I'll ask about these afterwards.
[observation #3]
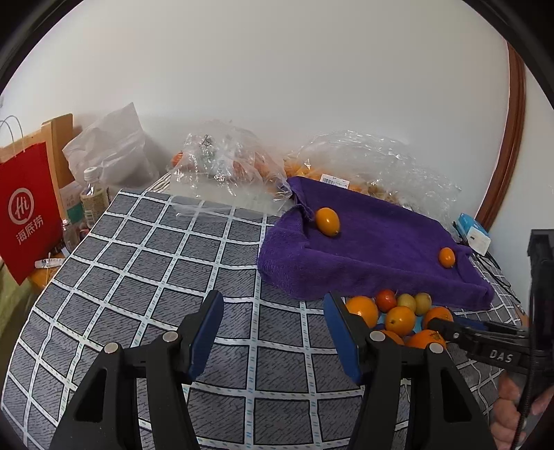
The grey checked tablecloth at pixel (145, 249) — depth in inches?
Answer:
7.5 inches.
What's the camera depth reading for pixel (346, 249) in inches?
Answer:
10.1 inches.
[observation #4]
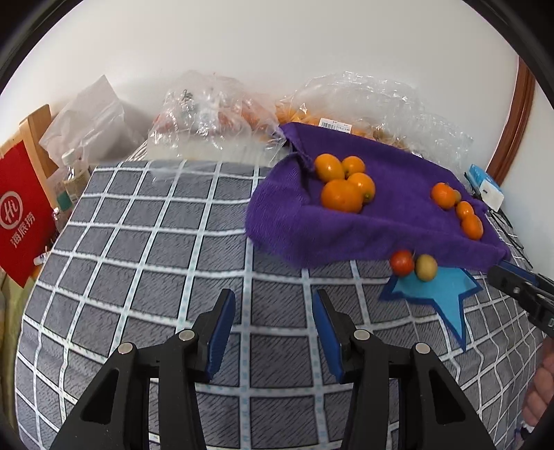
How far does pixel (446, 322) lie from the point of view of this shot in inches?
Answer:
5.3 inches.
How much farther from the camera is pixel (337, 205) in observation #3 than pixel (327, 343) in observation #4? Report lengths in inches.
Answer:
10.5 inches.
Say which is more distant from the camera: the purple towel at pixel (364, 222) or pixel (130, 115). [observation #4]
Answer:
Pixel (130, 115).
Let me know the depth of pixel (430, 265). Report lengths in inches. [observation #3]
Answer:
10.7 inches.
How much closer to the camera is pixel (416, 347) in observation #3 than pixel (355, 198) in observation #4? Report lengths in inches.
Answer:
1.9 inches.
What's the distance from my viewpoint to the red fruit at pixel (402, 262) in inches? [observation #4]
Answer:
6.1 inches.
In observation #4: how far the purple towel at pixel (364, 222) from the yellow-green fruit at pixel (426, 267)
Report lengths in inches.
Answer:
3.1 inches.
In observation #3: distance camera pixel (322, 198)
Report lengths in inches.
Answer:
13.6 inches.
